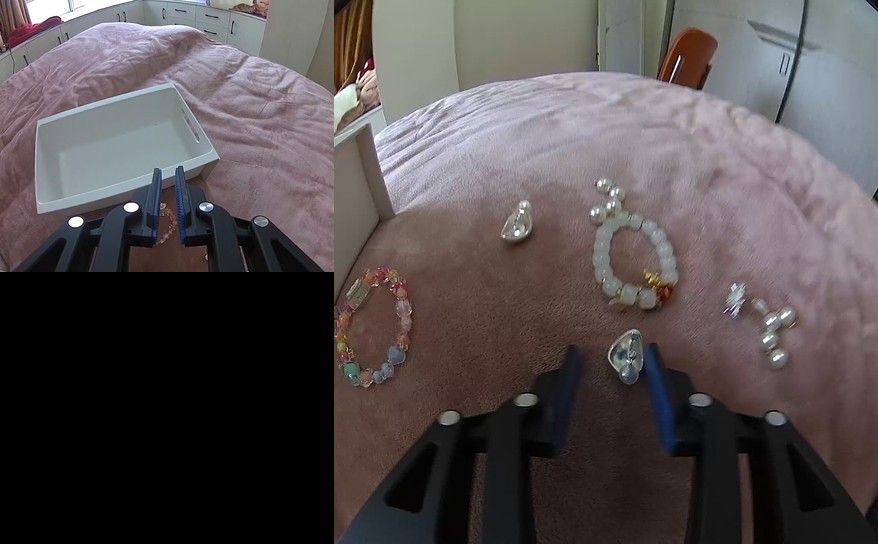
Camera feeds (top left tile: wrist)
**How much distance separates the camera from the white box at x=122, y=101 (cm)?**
approximately 32.3 centimeters

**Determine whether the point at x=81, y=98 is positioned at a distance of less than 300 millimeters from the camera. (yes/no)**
no

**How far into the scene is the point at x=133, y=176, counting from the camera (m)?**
approximately 0.341 meters

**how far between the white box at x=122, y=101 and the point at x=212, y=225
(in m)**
approximately 0.293 meters

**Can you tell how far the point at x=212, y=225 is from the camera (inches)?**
approximately 2.7 inches

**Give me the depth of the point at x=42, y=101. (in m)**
approximately 0.494 meters

